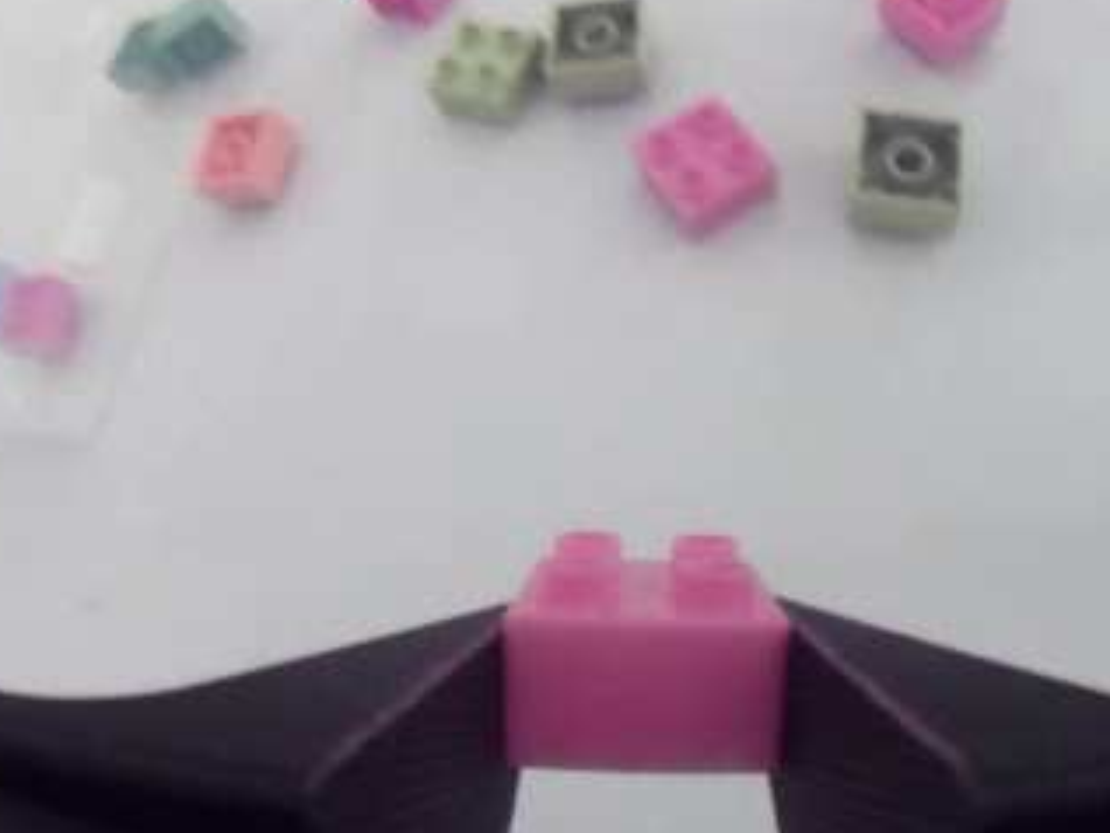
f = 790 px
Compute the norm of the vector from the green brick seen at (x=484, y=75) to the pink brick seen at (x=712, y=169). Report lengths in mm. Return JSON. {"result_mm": 86}
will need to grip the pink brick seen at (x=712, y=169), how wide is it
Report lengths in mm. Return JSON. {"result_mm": 33}
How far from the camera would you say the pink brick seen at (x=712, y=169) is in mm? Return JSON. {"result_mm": 221}
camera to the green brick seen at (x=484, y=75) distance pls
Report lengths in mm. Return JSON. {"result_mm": 243}
